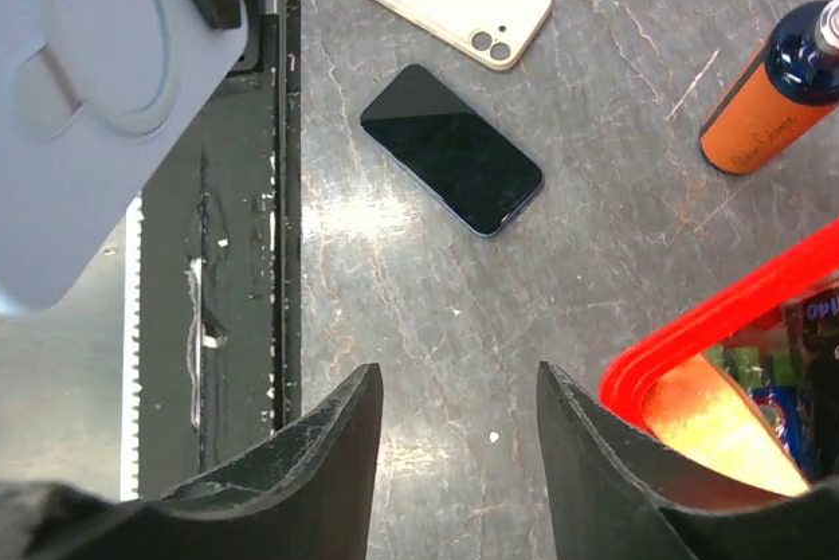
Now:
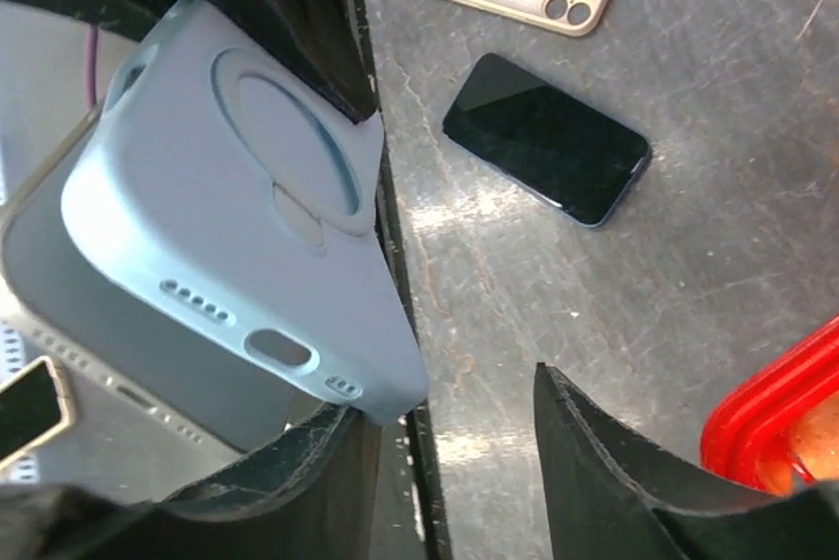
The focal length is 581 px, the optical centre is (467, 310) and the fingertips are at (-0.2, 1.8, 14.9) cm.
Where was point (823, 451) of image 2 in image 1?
[668, 419]
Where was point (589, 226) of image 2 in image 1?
[482, 235]
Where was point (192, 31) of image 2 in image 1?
out of view
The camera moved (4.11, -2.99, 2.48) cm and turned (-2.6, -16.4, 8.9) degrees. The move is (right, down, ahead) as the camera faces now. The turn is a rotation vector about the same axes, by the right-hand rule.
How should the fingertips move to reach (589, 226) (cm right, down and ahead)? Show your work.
Match in image 1: (482, 235)
Lens distortion: small
Corrected for the turn = (482, 235) rotated by (2.6, 16.4, -8.9) degrees = (640, 189)
Disparity in x = 640 − 589 = 51 px
Pixels from centre = 640 − 467 = 173 px
Depth = (focal length × move right − pixels from centre × move ahead) ÷ disparity = (581 × 4.11 − 173 × 2.48) ÷ 51 = (2387.91 − 429.04) ÷ 51 = 1958.87 ÷ 51 = 38.4 cm
Right of the camera = (x − centre x) × depth ÷ focal length = (589 − 467) × 38.4 ÷ 581 = 8.1 cm
Down from the camera = (y − centre y) × depth ÷ focal length = (226 − 310) × 38.4 ÷ 581 = -5.6 cm
From the fingertips = (right, down, depth) − fingertips = (8.1, -5.6, 38.4) − (-0.2, 1.8, 14.9) = (8.3, -7.4, 23.5) cm
Is that point where the fingertips would close? no
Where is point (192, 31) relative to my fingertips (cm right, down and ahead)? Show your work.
Match in image 1: out of view, so can't triangulate
Estimated depth ≈ 13.2 cm
Right of the camera = (x − centre x) × depth ÷ focal length = (192 − 467) × 13.2 ÷ 581 = -6.2 cm
Down from the camera = (y − centre y) × depth ÷ focal length = (31 − 310) × 13.2 ÷ 581 = -6.3 cm
From the fingertips = (right, down, depth) − fingertips = (-6.2, -6.3, 13.2) − (-0.2, 1.8, 14.9) = (-6.0, -8.1, -1.7) cm
Is that point where the fingertips would close? no
